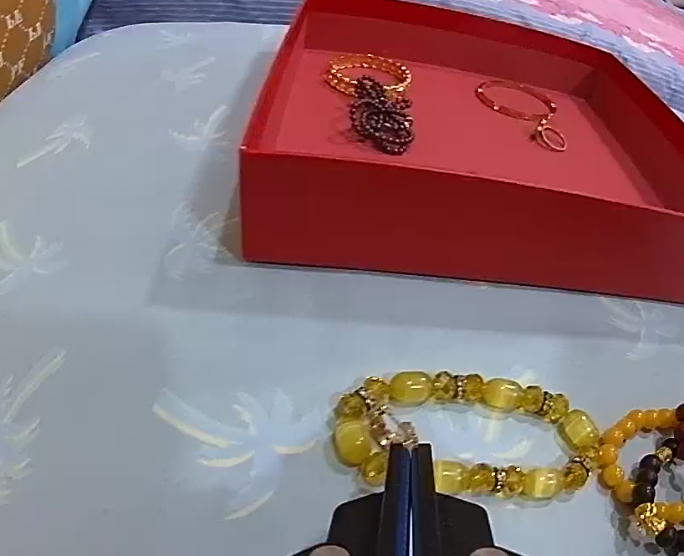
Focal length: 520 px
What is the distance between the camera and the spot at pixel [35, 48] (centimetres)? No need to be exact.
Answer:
32 centimetres.
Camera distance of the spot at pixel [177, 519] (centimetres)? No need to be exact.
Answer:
13 centimetres.
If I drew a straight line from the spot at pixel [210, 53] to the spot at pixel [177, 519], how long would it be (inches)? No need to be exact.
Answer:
13 inches.
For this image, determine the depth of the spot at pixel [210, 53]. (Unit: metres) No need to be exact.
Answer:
0.34 metres.
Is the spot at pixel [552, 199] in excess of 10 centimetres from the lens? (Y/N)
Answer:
Y.
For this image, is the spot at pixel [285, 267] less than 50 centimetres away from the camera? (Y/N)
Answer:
Y.
